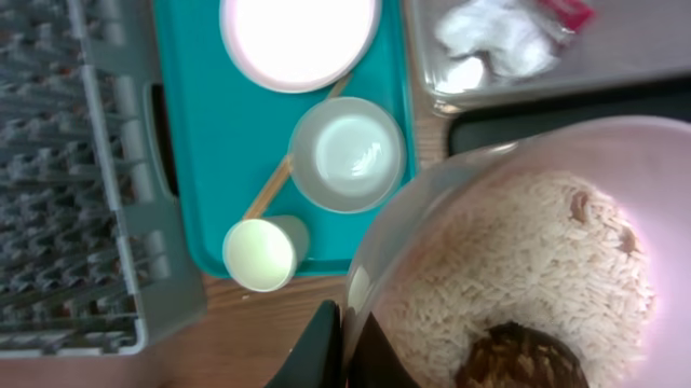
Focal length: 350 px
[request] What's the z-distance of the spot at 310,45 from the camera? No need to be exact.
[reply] About 41 centimeters
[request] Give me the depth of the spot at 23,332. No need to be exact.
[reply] About 50 centimeters
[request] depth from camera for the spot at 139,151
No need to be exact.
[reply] About 42 centimeters
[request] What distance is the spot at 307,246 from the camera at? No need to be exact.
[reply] About 41 centimeters
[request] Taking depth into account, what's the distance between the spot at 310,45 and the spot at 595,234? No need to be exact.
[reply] About 36 centimeters
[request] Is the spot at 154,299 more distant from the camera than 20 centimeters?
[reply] Yes
